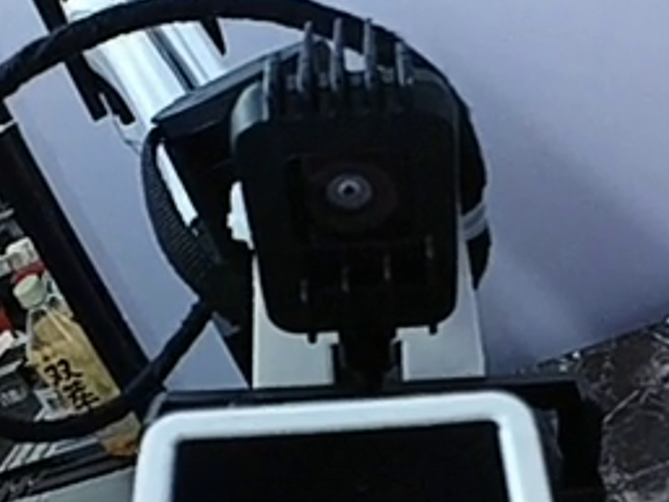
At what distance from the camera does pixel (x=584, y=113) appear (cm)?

Maybe 68.4 centimeters.

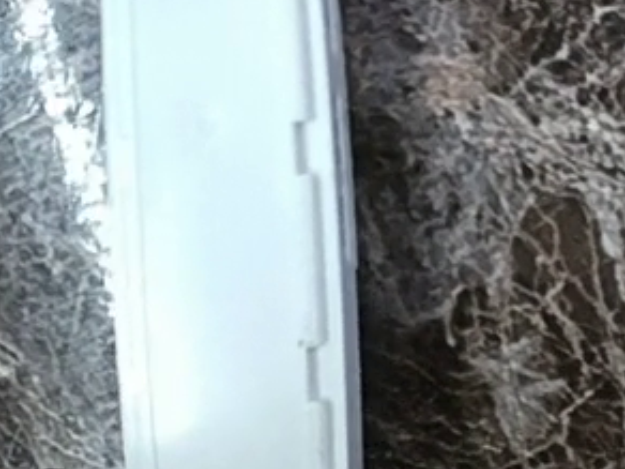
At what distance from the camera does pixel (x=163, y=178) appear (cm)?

Maybe 8.7 centimeters.

